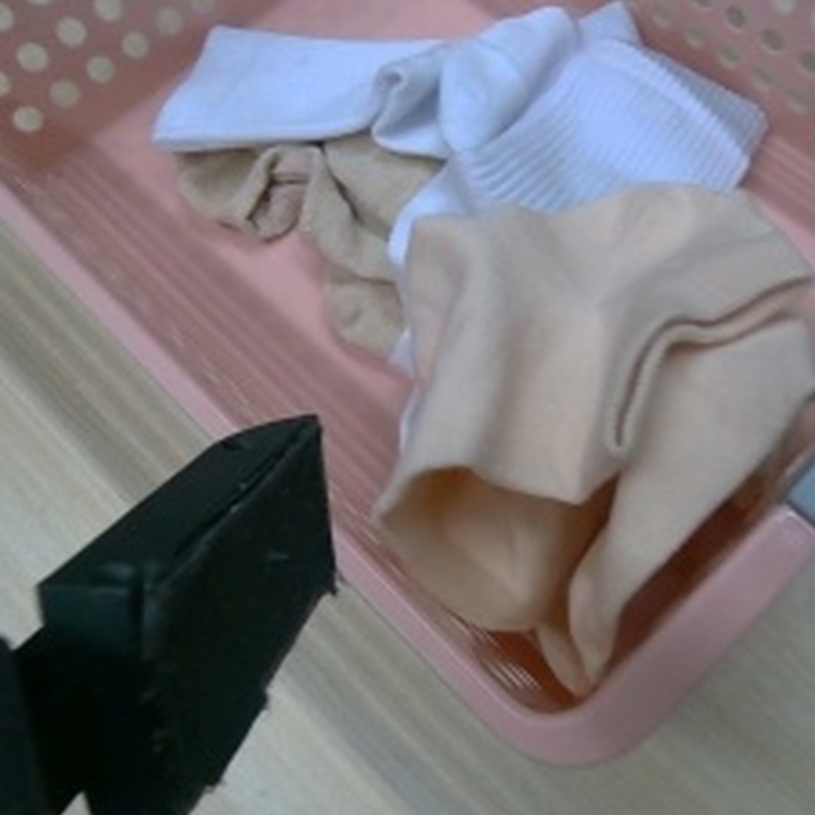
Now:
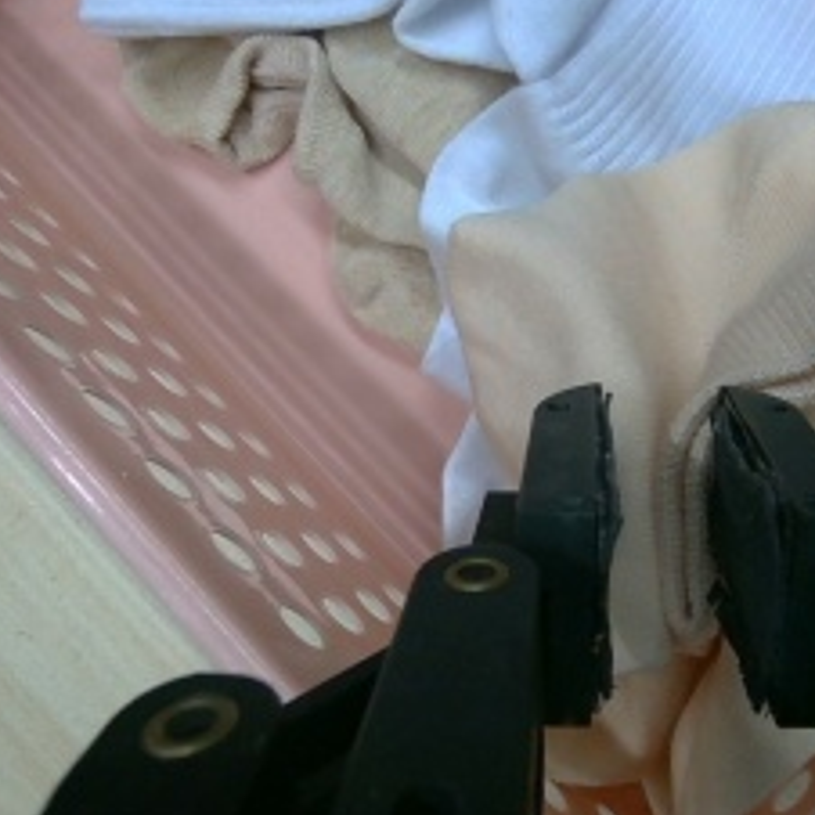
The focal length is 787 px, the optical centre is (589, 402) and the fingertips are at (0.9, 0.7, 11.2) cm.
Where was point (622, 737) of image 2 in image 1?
[500, 577]
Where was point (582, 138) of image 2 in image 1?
[497, 187]
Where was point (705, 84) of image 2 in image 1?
[590, 160]
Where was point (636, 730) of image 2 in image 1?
[519, 574]
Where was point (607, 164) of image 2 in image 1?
[517, 202]
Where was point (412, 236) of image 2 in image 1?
[384, 272]
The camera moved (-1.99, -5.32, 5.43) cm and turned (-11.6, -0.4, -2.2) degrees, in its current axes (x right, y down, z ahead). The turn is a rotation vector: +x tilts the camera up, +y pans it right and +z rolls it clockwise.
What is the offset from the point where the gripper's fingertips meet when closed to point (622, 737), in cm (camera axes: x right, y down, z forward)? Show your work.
In image 1: (500, 577)
Lens distortion: small
Corrected for the turn = (500, 577) rotated by (11.6, 0.4, 2.2) degrees = (504, 412)
Shift in y = 412 − 737 = -325 px
Pixels from centre = 412 − 402 = 10 px
Depth = (focal length × move down − pixels from centre × move ahead) ÷ shift = (787 × (-5.32) − 10 × 5.43) ÷ (-325) = (-4186.84 − 54.3) ÷ (-325) = -4241.14 ÷ (-325) = 13.0 cm
Right of the camera = (x − centre x) × depth ÷ focal length = (622 − 589) × 13.0 ÷ 787 = 0.5 cm
Down from the camera = (y − centre y) × depth ÷ focal length = (737 − 402) × 13.0 ÷ 787 = 5.5 cm
From the fingertips = (right, down, depth) − fingertips = (0.5, 5.5, 13.0) − (0.9, 0.7, 11.2) = (-0.4, 4.8, 1.8) cm
Would closing now pinch that exact spot? no
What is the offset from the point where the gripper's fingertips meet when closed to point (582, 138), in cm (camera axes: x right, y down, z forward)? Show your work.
In image 1: (497, 187)
Lens distortion: small
Corrected for the turn = (497, 187) rotated by (11.6, 0.4, 2.2) degrees = (508, 0)
Shift in y = 0 − 138 = -138 px
Pixels from centre = 0 − 402 = -402 px
Depth = (focal length × move down − pixels from centre × move ahead) ÷ shift = (787 × (-5.32) − (-402) × 5.43) ÷ (-138) = (-4186.84 − (-2182.86)) ÷ (-138) = -2003.98 ÷ (-138) = 14.5 cm
Right of the camera = (x − centre x) × depth ÷ focal length = (582 − 589) × 14.5 ÷ 787 = -0.1 cm
Down from the camera = (y − centre y) × depth ÷ focal length = (138 − 402) × 14.5 ÷ 787 = -4.9 cm
From the fingertips = (right, down, depth) − fingertips = (-0.1, -4.9, 14.5) − (0.9, 0.7, 11.2) = (-1.0, -5.6, 3.3) cm
Would closing now pinch that exact spot? no
